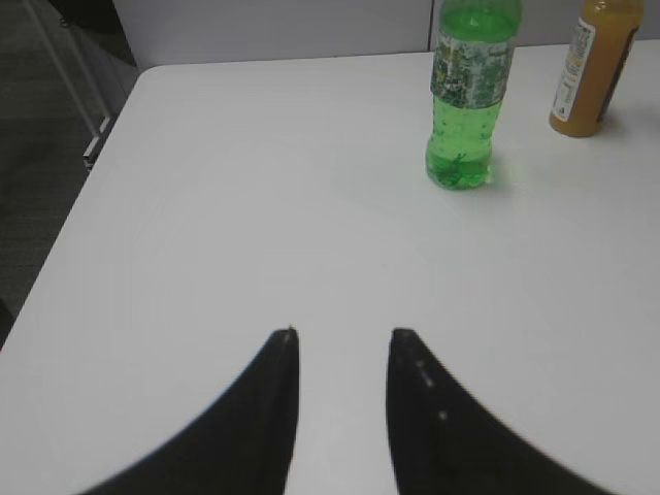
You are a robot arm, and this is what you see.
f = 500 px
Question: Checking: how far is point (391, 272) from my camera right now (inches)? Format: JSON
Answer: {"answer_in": 16.2}

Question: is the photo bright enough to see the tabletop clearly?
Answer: yes, it's evenly lit and the tabletop is easy to see.

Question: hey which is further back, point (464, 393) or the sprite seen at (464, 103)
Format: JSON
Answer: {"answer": "sprite seen at (464, 103)"}

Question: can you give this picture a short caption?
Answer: gripper over a mostly empty white table

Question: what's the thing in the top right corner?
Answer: a brownish-orange bottle with a label

